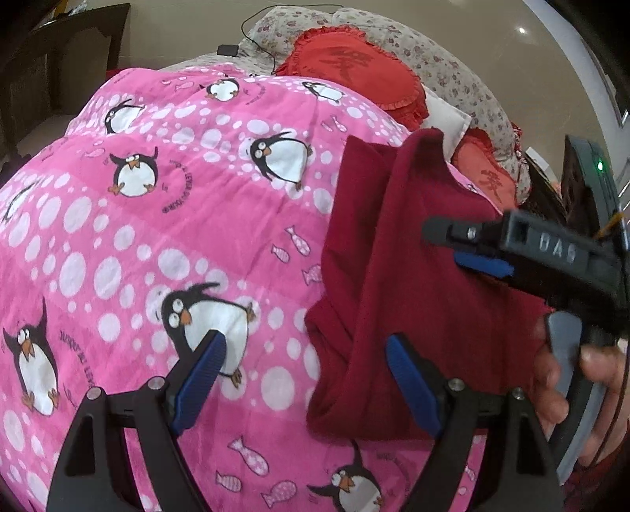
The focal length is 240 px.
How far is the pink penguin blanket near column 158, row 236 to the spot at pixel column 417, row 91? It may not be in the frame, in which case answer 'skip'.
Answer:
approx. 65.4 centimeters
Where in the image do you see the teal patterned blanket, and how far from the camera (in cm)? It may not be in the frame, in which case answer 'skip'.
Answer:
skip
